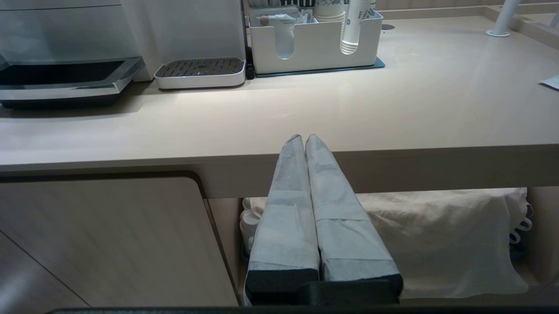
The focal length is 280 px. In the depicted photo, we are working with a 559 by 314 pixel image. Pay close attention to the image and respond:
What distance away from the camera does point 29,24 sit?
551 millimetres

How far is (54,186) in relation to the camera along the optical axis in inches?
18.60

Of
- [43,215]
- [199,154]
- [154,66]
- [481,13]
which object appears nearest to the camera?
[199,154]

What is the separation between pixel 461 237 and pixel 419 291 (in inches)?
7.19

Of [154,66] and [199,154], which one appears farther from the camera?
[154,66]

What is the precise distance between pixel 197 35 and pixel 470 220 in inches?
31.30

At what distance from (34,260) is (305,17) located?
2.628ft

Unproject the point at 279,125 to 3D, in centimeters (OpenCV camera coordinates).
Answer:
(-0.1, -6.1, 48.8)

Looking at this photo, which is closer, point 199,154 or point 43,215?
point 199,154

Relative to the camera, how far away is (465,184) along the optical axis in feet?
1.565

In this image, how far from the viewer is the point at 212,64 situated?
63.5 centimetres

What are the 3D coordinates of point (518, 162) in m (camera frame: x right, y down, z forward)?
(0.373, 0.002, 0.442)

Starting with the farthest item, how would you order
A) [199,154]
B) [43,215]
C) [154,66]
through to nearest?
[154,66] > [43,215] > [199,154]

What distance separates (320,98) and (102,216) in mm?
463

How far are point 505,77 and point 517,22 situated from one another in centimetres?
36.8

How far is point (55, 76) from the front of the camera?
1.806 ft

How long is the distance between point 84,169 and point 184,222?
0.186 m

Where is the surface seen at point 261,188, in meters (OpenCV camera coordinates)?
(-0.030, 0.047, 0.484)

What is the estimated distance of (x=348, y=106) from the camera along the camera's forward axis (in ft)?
1.730

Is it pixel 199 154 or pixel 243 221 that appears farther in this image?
pixel 243 221

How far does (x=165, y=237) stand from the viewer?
0.561 metres

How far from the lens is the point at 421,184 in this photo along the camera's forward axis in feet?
1.563

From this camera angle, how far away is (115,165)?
0.440 metres
